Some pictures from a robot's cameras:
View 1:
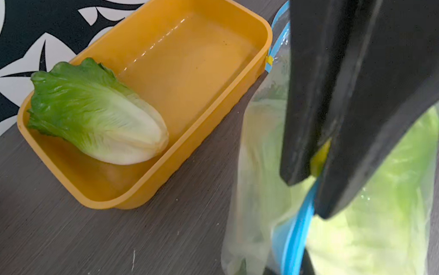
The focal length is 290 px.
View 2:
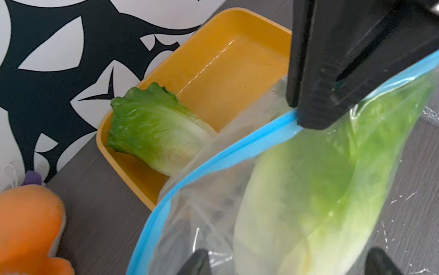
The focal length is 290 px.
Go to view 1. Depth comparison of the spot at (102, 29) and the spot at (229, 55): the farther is the spot at (102, 29).
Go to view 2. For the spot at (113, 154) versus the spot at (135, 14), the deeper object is the spot at (135, 14).
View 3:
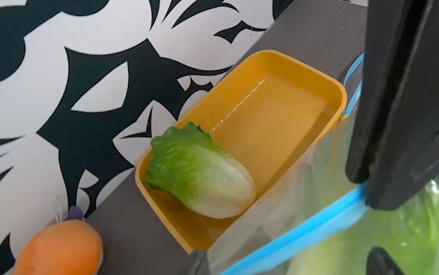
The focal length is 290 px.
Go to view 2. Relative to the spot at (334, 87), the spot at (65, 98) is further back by 18.5 inches.
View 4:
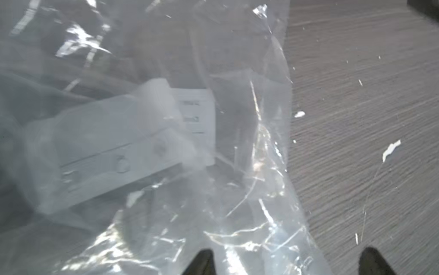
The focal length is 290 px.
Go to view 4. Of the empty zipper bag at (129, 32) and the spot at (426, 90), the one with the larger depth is the spot at (426, 90).
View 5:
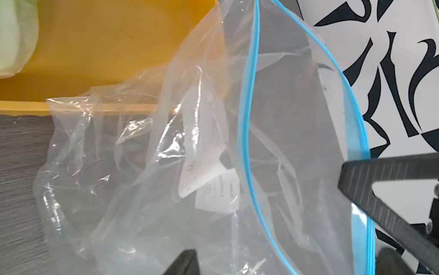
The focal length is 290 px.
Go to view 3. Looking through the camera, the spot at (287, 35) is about 28.0 inches away.
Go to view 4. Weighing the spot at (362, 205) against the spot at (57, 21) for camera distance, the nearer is the spot at (57, 21).
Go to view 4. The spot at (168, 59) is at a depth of 8.4 inches.
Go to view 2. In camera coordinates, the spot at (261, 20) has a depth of 20.7 inches.
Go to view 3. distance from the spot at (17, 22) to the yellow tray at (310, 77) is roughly 17.8 inches
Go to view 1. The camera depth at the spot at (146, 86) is 21.1 inches.
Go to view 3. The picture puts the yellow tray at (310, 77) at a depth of 20.6 inches.
